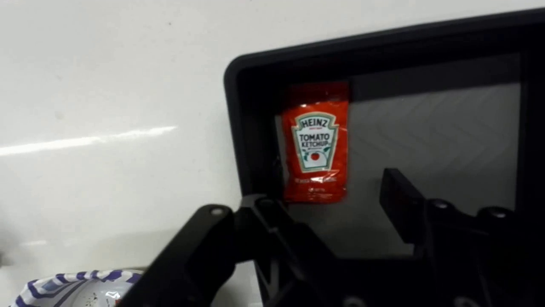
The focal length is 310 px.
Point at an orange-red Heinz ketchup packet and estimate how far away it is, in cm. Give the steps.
Location: (315, 115)
Edge pixels: (312, 202), (316, 83)
Apparent span = sqrt((316 - 312)^2 + (202 - 83)^2) = 119 px
Actual span ≈ 7.1 cm
Distance from the camera = focal length * actual span / apparent span = 310 * 7.1 / 119 = 18.5 cm
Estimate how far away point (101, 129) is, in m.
0.194
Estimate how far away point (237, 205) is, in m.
0.204
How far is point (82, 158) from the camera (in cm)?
19.9
